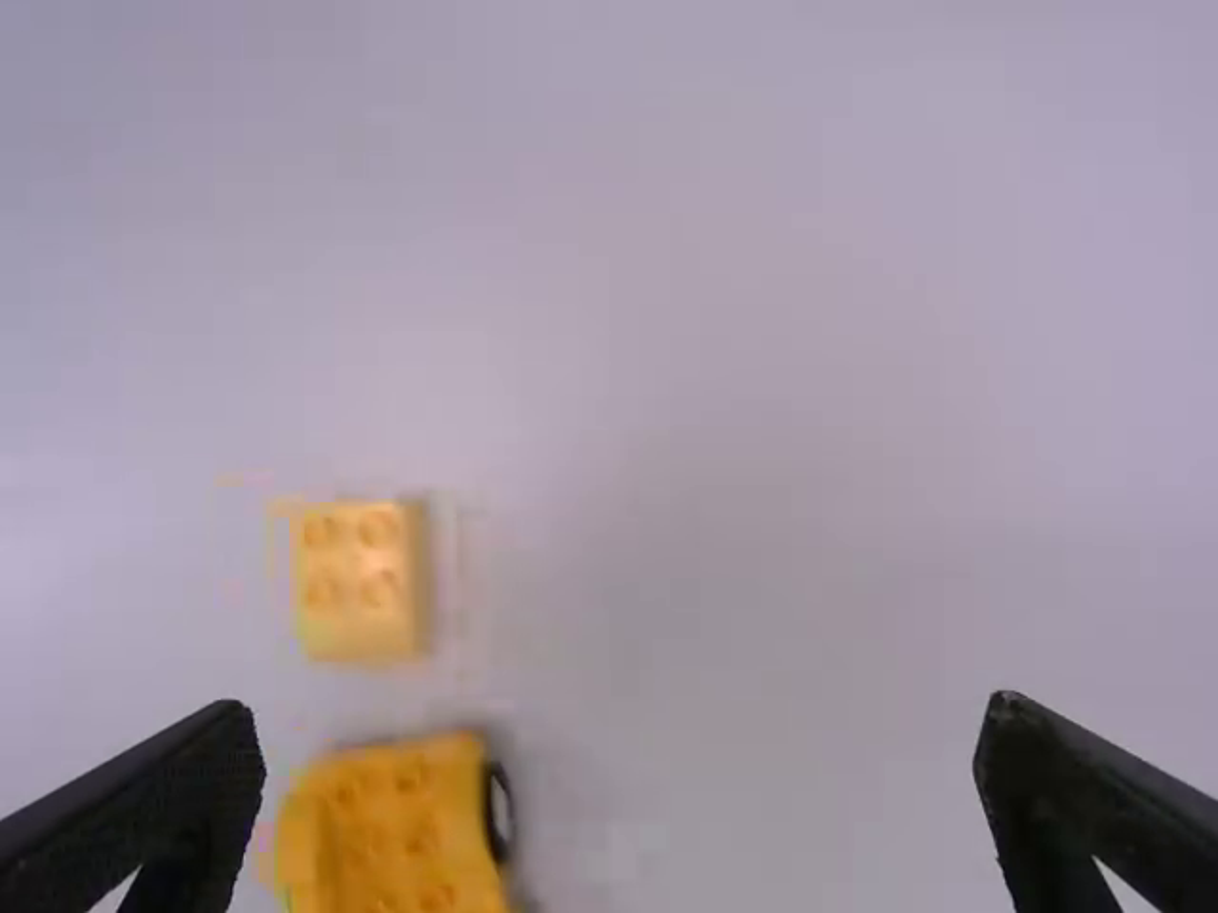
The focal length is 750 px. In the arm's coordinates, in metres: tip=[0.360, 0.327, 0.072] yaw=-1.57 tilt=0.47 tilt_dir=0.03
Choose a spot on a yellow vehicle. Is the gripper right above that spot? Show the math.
Yellow vehicle: at (396, 834)
Going straight down, the gripper lands at: (624, 602)
Error right in the image ≈ -0.056 m
Error up in the image ≈ -0.052 m
Image right, in the arm's axes = (cos(yaw), sin(yaw)) = (cos(-1.57), sin(-1.57)) = (0.001, -1.000)
Image up, in the arm's axes = (-sin(yaw), cos(yaw)) = (1.000, 0.001)
Move = error right × image right + error up × image up = -0.056 × (0.001, -1.000) + (-0.052) × (1.000, 0.001) = (-0.052, 0.056) m
Target = tip + move = (0.360, 0.327) + (-0.052, 0.056) = (0.308, 0.383) m
Length of the move = √((-0.052)² + 0.056²) = 0.076 m
Lined up (within 0.02 m)? 0.076 ≥ 0.02, so no
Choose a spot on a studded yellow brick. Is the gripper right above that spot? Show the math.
Studded yellow brick: at (364, 581)
Going straight down, the gripper lands at: (624, 602)
Error right in the image ≈ -0.064 m
Error up in the image ≈ 0.009 m
Image right, in the arm's axes = (cos(yaw), sin(yaw)) = (cos(-1.57), sin(-1.57)) = (0.001, -1.000)
Image up, in the arm's axes = (-sin(yaw), cos(yaw)) = (1.000, 0.001)
Move = error right × image right + error up × image up = -0.064 × (0.001, -1.000) + 0.009 × (1.000, 0.001) = (0.009, 0.064) m
Target = tip + move = (0.360, 0.327) + (0.009, 0.064) = (0.369, 0.391) m
Length of the move = √(0.009² + 0.064²) = 0.065 m
Lined up (within 0.02 m)? 0.065 ≥ 0.02, so no
